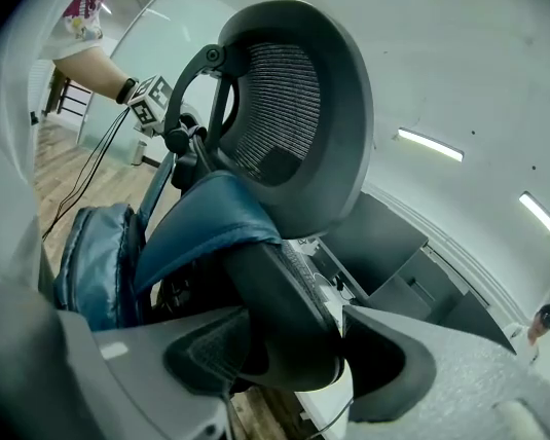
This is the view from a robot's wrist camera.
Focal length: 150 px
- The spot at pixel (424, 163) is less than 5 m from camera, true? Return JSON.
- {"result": true}
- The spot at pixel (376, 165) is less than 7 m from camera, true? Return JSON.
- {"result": true}
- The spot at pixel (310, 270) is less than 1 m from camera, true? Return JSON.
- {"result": true}
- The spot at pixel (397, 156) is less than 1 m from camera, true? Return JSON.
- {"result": false}
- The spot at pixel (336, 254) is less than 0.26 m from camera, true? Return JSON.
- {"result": false}
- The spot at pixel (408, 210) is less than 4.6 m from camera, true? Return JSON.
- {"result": true}
